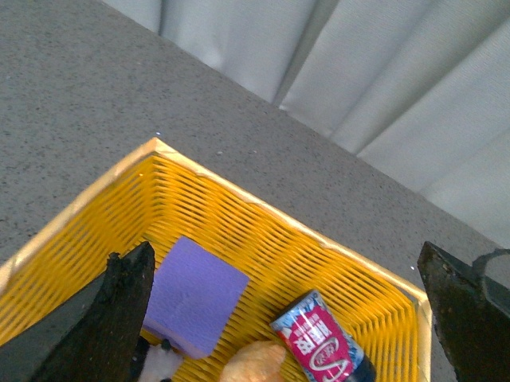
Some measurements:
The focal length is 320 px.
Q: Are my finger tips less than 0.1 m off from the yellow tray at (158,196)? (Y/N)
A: N
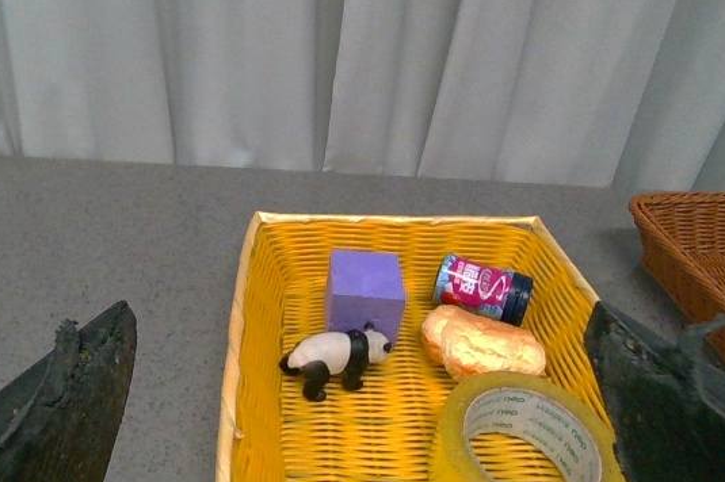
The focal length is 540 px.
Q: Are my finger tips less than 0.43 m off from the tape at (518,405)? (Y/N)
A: Y
